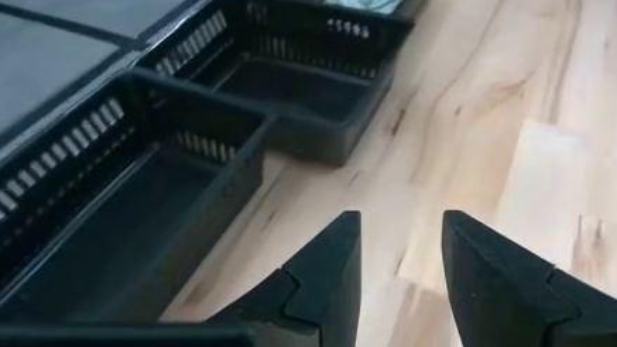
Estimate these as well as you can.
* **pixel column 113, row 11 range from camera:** 218.0 cm
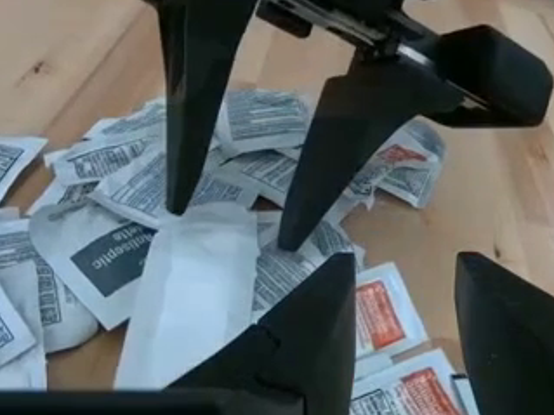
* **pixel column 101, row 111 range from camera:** 26.9 cm
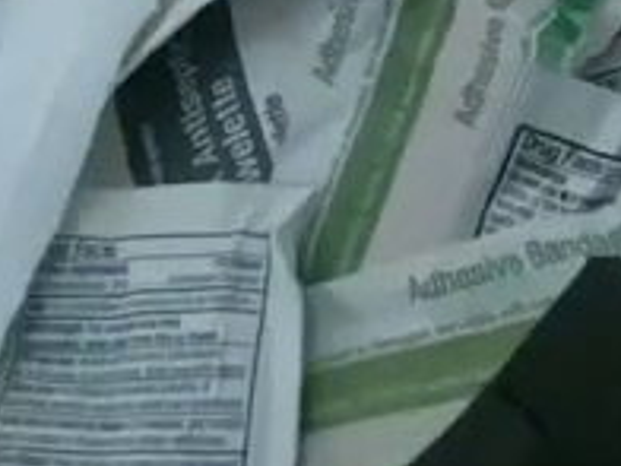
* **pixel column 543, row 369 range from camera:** 7.7 cm
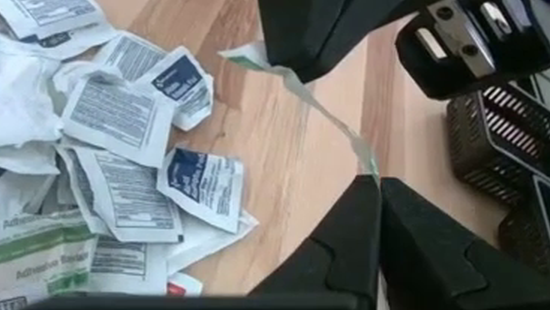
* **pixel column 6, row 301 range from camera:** 18.4 cm
